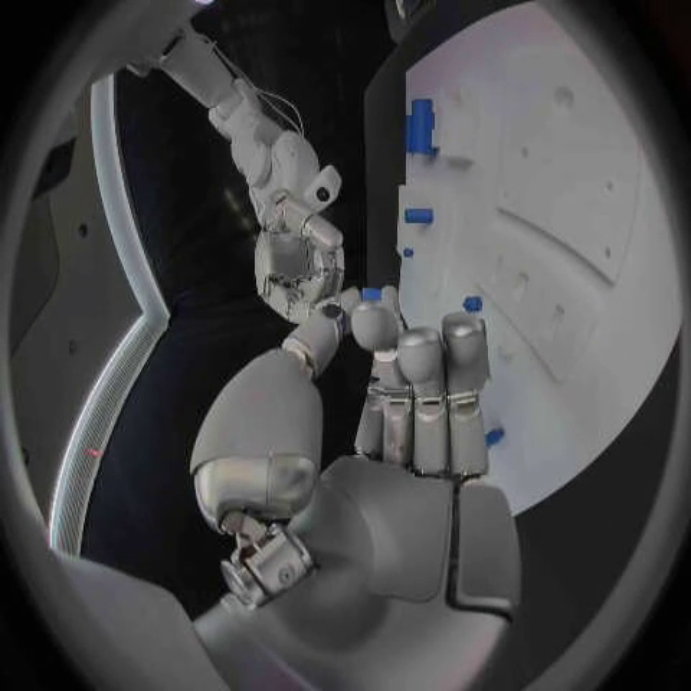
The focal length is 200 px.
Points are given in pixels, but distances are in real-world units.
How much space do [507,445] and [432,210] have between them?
23.6cm

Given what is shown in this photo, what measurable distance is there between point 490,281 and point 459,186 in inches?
3.79

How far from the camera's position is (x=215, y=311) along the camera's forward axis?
1.369 metres

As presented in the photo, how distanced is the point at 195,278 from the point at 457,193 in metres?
1.798

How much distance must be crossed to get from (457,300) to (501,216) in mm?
103

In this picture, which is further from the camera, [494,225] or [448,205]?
[448,205]

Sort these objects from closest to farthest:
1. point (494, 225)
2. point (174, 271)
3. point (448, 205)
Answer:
point (494, 225)
point (448, 205)
point (174, 271)

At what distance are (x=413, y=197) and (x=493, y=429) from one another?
0.279 metres

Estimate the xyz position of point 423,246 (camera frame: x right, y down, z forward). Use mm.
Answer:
(113, -117, 266)

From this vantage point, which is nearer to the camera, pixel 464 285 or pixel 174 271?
pixel 464 285

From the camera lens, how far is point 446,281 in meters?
0.232

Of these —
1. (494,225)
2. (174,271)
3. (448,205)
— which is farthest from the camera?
(174,271)

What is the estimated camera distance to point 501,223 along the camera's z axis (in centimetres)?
12.7

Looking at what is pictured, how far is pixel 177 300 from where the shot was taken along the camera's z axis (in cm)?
136.5

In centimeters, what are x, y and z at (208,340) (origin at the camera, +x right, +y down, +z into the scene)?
(-96.7, -2.5, 115.3)

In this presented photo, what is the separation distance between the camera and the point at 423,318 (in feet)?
1.052

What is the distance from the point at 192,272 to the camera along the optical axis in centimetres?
125.3

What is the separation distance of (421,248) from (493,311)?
0.152 metres

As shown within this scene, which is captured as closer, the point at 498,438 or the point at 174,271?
the point at 498,438

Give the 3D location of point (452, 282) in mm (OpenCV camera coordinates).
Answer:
(131, -62, 220)

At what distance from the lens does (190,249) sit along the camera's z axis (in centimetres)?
112.1

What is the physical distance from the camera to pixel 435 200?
0.211 meters

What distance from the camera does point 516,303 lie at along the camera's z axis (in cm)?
12.3
